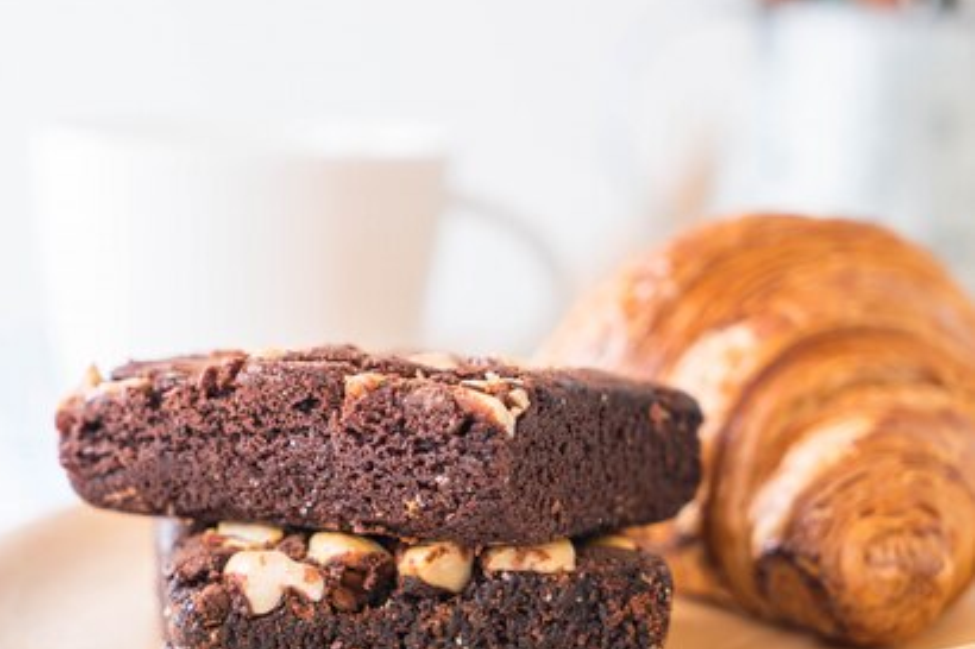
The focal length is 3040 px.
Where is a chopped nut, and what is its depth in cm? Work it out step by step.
Location: (272, 578)
Edges: (227, 574), (322, 586)
Apparent size = sqrt((322 - 227)**2 + (586 - 574)**2) = 96 px
Actual size ~ 1.3 cm
Depth = focal length * actual size / apparent size = 3040 * 1.3 / 96 = 41.2 cm
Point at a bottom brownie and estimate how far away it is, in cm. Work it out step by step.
Location: (403, 612)
Edges: (165, 607), (669, 616)
Apparent size = sqrt((669 - 165)**2 + (616 - 607)**2) = 504 px
Actual size ~ 7.1 cm
Depth = focal length * actual size / apparent size = 3040 * 7.1 / 504 = 42.8 cm
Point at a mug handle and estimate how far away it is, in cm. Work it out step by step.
Location: (517, 238)
Edges: (450, 191), (571, 286)
Apparent size = sqrt((571 - 450)**2 + (286 - 191)**2) = 154 px
Actual size ~ 3.2 cm
Depth = focal length * actual size / apparent size = 3040 * 3.2 / 154 = 63.2 cm
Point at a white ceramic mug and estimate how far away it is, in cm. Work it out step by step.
Location: (241, 236)
Edges: (41, 246), (531, 231)
Apparent size = sqrt((531 - 41)**2 + (246 - 231)**2) = 490 px
Actual size ~ 9.4 cm
Depth = focal length * actual size / apparent size = 3040 * 9.4 / 490 = 58.3 cm
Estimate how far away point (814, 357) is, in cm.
47.4
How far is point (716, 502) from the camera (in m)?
0.476
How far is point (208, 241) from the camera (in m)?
0.580
